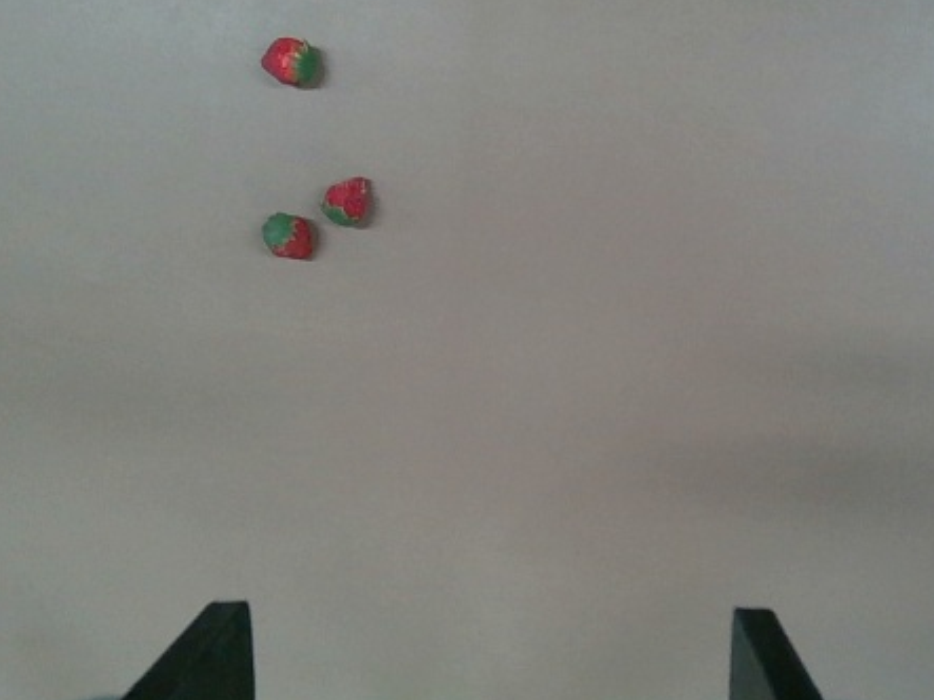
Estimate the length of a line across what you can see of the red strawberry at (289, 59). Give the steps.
Real size ~ 3.6 cm
Edge pixels: (269, 49), (319, 75)
Size in pixels = sqrt((319 - 269)**2 + (75 - 49)**2) = 56 px
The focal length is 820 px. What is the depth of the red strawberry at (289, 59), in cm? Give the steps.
Depth = focal length * real size / size in pixels = 820 * 3.6 / 56 = 52.7 cm
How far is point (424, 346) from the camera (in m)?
0.628
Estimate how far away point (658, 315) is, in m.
0.618
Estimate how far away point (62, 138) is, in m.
0.593
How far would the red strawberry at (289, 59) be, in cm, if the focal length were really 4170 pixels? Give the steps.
Depth = focal length * real size / size in pixels = 4170 * 3.6 / 56 = 268.1 cm
